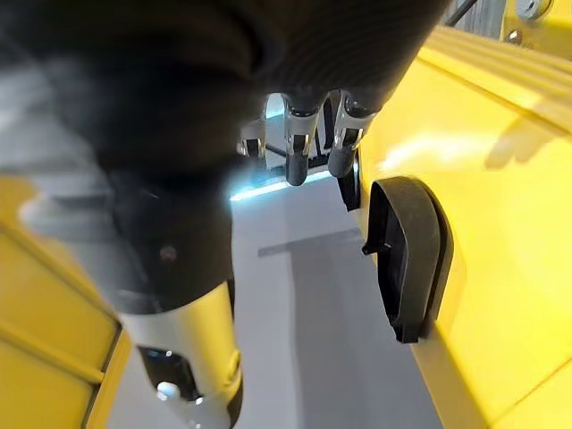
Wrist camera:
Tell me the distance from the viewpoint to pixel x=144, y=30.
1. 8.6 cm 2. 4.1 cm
2
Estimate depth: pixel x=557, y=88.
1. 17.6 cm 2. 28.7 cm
1
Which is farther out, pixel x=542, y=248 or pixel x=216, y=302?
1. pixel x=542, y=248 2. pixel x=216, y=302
1
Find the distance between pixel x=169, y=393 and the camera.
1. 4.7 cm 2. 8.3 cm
2
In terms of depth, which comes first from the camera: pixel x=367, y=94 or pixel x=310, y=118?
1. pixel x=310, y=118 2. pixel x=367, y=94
2
